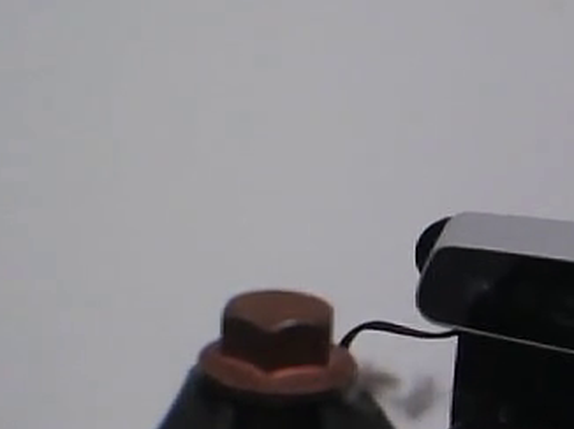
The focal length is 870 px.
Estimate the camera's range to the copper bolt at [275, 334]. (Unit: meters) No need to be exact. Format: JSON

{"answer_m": 0.10}

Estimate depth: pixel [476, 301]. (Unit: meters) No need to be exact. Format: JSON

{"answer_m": 0.21}

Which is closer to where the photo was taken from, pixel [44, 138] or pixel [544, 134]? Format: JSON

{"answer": "pixel [544, 134]"}

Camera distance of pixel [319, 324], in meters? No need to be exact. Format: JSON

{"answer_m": 0.10}

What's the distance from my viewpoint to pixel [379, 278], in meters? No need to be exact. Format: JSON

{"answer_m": 0.62}

